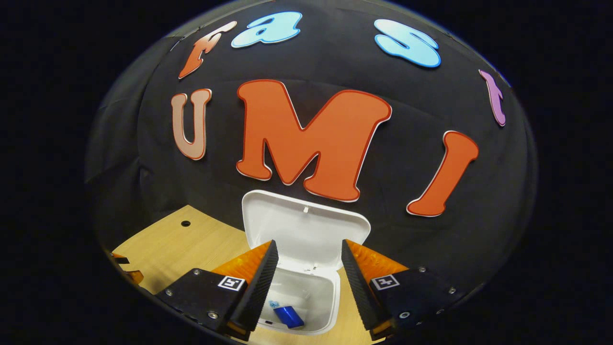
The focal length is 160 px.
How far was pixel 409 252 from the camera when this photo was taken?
0.429m

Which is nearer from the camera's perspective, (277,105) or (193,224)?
(277,105)

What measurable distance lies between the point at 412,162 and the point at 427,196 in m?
0.126

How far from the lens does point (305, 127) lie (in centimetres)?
30.6

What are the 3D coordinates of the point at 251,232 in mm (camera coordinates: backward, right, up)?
(-229, -93, -106)

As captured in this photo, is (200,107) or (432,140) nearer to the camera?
(432,140)

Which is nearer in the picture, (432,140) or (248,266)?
(248,266)

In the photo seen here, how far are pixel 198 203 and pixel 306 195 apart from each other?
1.854 feet

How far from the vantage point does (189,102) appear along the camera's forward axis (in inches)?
13.20

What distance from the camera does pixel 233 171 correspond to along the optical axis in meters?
0.414

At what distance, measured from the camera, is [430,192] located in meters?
0.304

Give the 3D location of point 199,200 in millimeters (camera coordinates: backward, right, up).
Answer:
(-568, -490, -120)

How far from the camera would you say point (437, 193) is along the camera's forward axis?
299 mm

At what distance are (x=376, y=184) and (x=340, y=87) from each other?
254 millimetres

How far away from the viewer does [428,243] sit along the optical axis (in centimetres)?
38.8

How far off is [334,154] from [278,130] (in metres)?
0.137

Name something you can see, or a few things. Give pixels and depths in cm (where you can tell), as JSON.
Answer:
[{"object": "black cloth wall", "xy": [143, 191]}, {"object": "bin", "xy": [330, 292]}, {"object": "blue pop can", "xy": [289, 317]}, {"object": "open lid", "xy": [306, 227], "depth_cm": 19.4}]

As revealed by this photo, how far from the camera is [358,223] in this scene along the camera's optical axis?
0.565ft
